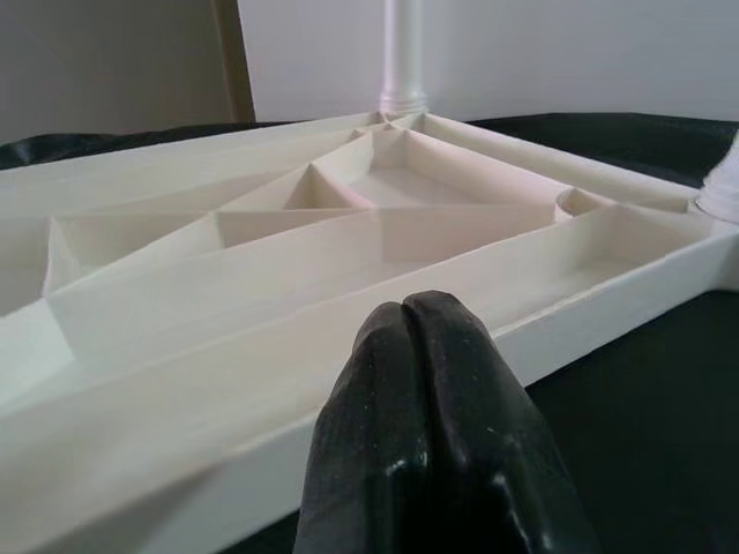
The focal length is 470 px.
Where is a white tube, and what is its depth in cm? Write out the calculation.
Location: (404, 97)
Endpoints: (385, 57), (422, 57)
Apparent span = 422 - 385 = 37 px
Physical span: about 3.4 cm
Distance = focal length * physical span / apparent span = 470 * 3.4 / 37 = 43.2 cm
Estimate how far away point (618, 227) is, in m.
0.231
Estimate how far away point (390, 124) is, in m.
0.363
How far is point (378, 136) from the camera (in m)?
0.357
